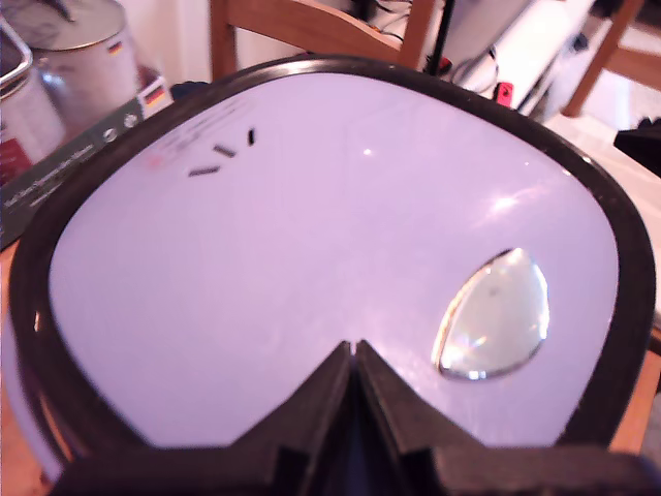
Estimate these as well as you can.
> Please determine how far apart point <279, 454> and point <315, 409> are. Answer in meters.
about 0.034 meters
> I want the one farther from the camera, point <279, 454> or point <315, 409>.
point <315, 409>
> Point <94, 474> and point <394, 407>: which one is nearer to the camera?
point <94, 474>
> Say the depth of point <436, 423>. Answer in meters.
about 0.086 meters
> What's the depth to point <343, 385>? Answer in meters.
about 0.105 meters
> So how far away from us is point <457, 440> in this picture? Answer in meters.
about 0.079 meters
